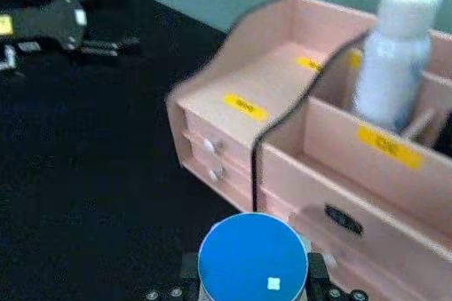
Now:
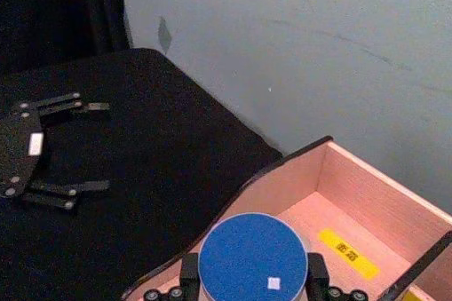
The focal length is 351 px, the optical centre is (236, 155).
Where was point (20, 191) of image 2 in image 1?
[77, 46]
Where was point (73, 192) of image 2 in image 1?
[115, 45]
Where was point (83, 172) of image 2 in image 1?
[103, 78]
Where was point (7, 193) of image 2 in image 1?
[69, 46]
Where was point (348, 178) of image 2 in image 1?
[312, 18]
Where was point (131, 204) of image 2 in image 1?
[149, 91]
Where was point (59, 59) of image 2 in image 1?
hidden
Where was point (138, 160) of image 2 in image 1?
[146, 65]
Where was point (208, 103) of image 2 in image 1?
[195, 24]
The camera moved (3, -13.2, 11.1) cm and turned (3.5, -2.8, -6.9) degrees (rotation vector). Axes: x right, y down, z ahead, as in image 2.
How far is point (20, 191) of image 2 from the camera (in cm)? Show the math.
In image 1: (77, 46)
Lens distortion: small
Corrected for the turn = (77, 46) rotated by (-3.5, 2.8, 6.9) degrees = (112, 54)
Parallax in y = 54 - 191 = -137 px
Pixels from centre = 54 - 155 = -101 px
Depth = (focal length · move down - pixels from centre · move ahead) / parallax = (351 · (-13.2) - (-101) · 11.1) / (-137) = (-4633.2 - (-1121.1)) / (-137) = -3512.1 / (-137) = 25.6 cm
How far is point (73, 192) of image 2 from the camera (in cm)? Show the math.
In image 1: (115, 45)
Lens distortion: small
Corrected for the turn = (115, 45) rotated by (-3.5, 2.8, 6.9) degrees = (148, 57)
Parallax in y = 57 - 192 = -135 px
Pixels from centre = 57 - 155 = -98 px
Depth = (focal length · move down - pixels from centre · move ahead) / parallax = (351 · (-13.2) - (-98) · 11.1) / (-135) = (-4633.2 - (-1087.8)) / (-135) = -3545.4 / (-135) = 26.3 cm
